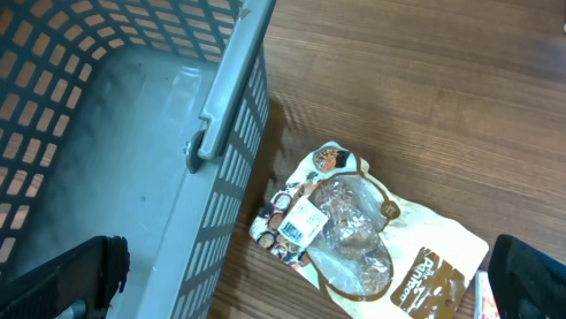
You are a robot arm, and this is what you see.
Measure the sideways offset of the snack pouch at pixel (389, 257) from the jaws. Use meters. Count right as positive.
0.092

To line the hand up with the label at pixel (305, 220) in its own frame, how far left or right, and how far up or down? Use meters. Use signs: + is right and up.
0.001, -0.209

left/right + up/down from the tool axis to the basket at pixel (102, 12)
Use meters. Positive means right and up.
-0.225, 0.002

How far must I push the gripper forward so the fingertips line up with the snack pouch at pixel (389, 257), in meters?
0.226

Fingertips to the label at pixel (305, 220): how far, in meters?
0.331

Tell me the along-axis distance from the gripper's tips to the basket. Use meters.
0.356

